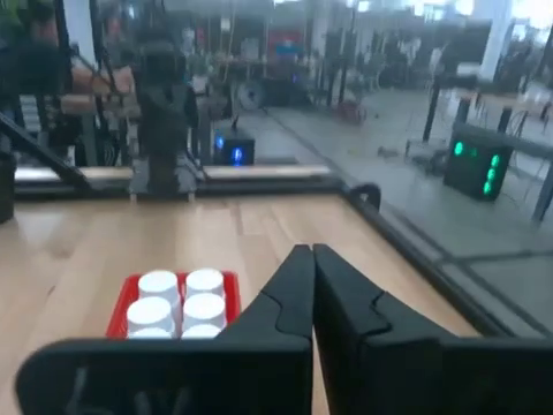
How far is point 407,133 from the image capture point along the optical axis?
4591mm

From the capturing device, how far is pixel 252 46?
4418 mm

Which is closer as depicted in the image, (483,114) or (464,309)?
(464,309)

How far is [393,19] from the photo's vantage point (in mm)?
4310

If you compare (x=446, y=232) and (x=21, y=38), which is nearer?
(x=21, y=38)

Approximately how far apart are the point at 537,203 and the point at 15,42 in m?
3.81

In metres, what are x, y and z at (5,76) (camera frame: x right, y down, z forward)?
(-1.391, -0.670, 1.898)

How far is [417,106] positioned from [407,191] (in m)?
1.59

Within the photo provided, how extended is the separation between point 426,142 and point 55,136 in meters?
3.70

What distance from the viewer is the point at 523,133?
333.7 centimetres

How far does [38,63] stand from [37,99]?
0.605 ft

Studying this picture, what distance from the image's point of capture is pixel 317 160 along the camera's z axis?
3905 millimetres

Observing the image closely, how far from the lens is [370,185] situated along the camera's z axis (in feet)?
2.48

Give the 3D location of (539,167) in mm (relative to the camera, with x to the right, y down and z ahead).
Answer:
(2312, -348, 3264)

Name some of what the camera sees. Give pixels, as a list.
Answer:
- basket (175, 304)

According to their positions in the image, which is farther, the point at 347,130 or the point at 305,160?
the point at 347,130

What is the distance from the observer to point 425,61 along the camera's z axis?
4.36 m

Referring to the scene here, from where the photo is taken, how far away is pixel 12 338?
0.36m
